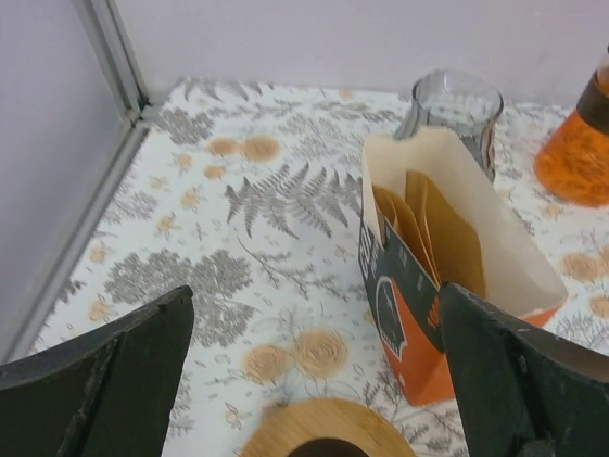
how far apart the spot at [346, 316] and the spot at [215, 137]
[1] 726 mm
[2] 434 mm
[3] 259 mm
3
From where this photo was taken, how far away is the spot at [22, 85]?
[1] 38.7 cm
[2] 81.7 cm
1
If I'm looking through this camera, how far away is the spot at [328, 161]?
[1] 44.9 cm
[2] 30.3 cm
1
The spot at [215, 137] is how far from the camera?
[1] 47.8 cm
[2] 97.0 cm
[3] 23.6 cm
1
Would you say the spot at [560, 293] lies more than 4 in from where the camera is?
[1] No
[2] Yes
2
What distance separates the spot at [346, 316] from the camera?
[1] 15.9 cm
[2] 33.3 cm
2
